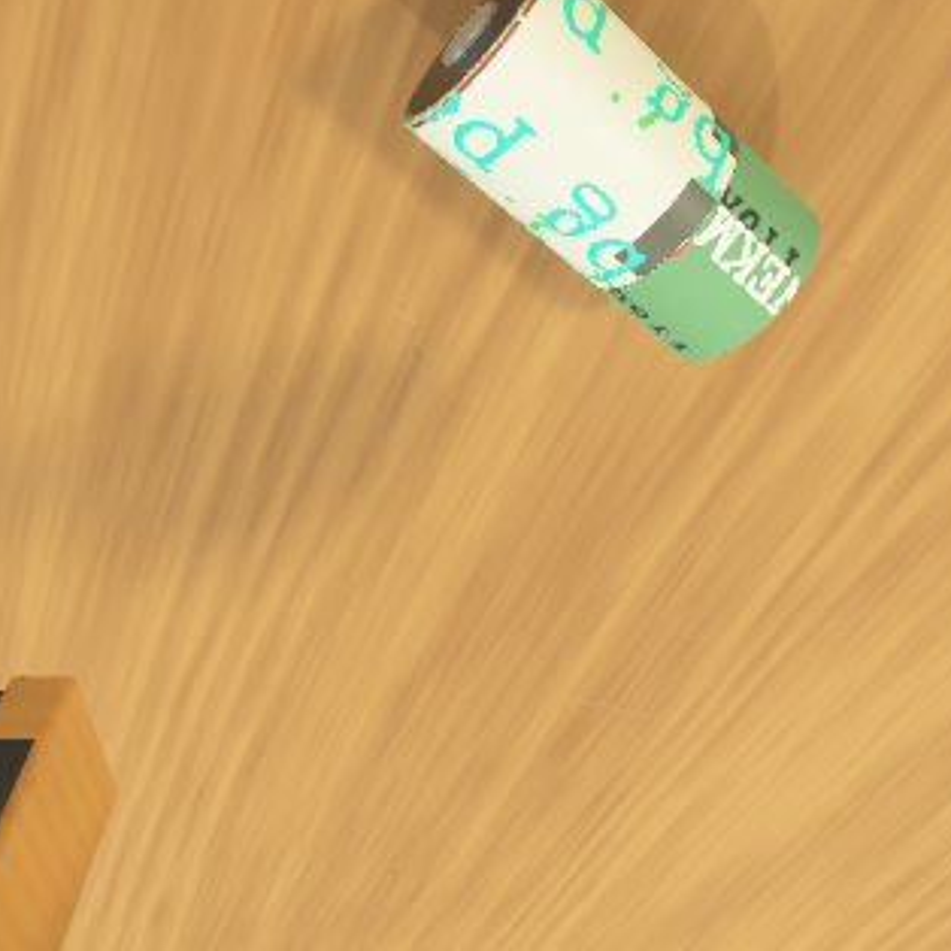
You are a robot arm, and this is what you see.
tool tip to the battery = 81 mm.
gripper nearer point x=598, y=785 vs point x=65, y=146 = Point x=65, y=146.
